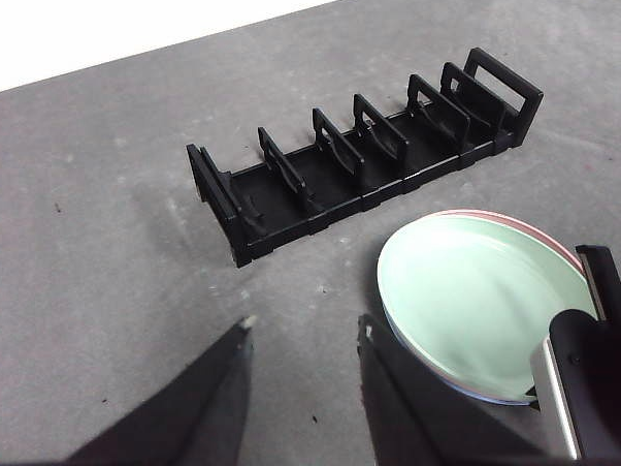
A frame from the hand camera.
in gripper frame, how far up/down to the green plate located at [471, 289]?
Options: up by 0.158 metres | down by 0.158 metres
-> down by 0.158 metres
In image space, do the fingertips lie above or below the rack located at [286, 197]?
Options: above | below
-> below
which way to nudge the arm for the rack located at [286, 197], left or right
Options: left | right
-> left
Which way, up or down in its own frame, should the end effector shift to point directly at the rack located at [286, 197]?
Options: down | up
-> down
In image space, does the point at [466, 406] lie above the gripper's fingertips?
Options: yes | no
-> no
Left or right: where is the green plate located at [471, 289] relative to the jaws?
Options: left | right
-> right
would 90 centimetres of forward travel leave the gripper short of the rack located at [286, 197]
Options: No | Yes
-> No
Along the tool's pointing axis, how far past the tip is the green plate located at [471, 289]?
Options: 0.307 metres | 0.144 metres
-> 0.307 metres
